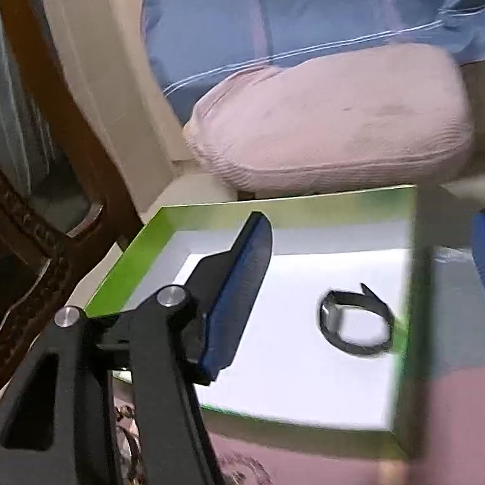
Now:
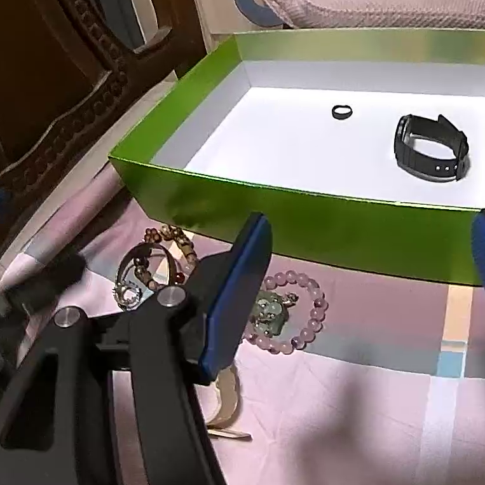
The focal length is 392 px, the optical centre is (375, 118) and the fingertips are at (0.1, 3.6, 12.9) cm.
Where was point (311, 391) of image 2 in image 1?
out of view
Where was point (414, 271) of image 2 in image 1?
[343, 457]
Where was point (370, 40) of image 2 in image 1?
[290, 208]
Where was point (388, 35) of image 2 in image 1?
[306, 202]
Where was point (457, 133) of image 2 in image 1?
[381, 304]
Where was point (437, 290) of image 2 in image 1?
[370, 469]
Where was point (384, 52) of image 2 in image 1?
[306, 218]
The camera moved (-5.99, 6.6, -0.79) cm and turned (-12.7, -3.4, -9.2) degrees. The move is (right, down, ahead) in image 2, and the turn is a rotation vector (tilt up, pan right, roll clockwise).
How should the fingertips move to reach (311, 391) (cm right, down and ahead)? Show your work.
Match in image 1: out of view, so can't triangulate
Depth by eye ~ 17.4 cm
Right of the camera ~ -3.5 cm
Down from the camera ~ 14.9 cm
From the fingertips = (right, down, depth) - fingertips = (-3.5, 14.9, 17.4) - (0.1, 3.6, 12.9) = (-3.6, 11.3, 4.5) cm
Would closing now pinch that exact spot? no
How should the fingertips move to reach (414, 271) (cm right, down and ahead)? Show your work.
Match in image 1: (343, 457)
Lens distortion: too large to triangulate
Depth by eye ~ 22.2 cm
Right of the camera ~ 2.3 cm
Down from the camera ~ 9.2 cm
From the fingertips = (right, down, depth) - fingertips = (2.3, 9.2, 22.2) - (0.1, 3.6, 12.9) = (2.2, 5.6, 9.3) cm
Would closing now pinch that exact spot? no
